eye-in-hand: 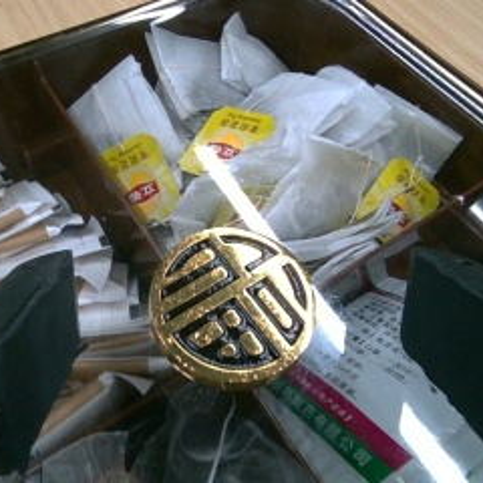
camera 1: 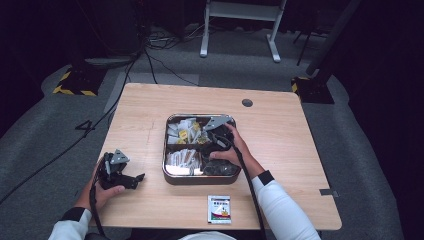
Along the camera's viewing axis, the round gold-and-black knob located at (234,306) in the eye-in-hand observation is 9 cm out.
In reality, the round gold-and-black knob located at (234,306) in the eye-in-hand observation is 3 cm wide.
